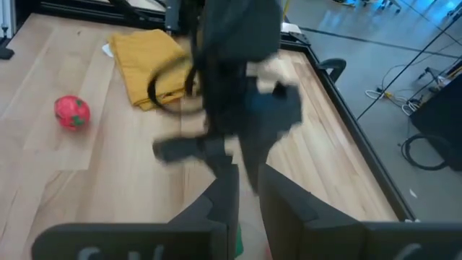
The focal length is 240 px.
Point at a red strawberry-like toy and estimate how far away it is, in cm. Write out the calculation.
Position in the image: (71, 107)
Edges: (72, 96), (72, 130)
Span in the image = 130 - 96 = 34 px
Physical span ≈ 5.3 cm
Distance = focal length × physical span / span in the image = 240 × 5.3 / 34 = 37.4 cm
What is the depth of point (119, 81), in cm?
47.1
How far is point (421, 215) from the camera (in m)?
1.54
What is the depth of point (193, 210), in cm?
6.4
